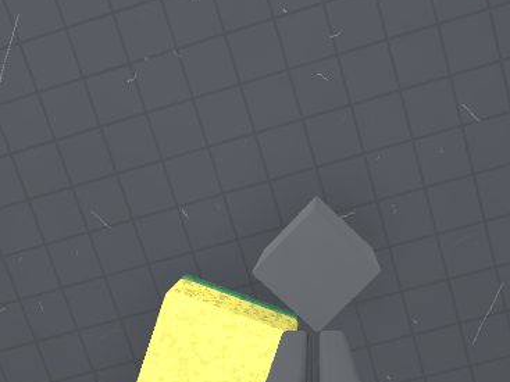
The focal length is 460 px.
Sideways adjustment for the sponge near [198, 375] (centimeters)?
Answer:
left: 5.6 cm
Distance from the jaw tips to the sponge near [198, 375] along the approach axis (centimeters)?
Answer:
~9.3 cm
Sideways, where's pixel [471, 121] compared to the fingertips (centimeters)?
Answer:
right: 7.7 cm
Teleop check: in the wrist view, should I jog up or down to line up with pixel [459, 89], and how far (centimeters)?
Answer:
up: 6.6 cm
Is the cube near [317, 264] less than 20 cm from the gripper's fingertips?
Answer:
yes
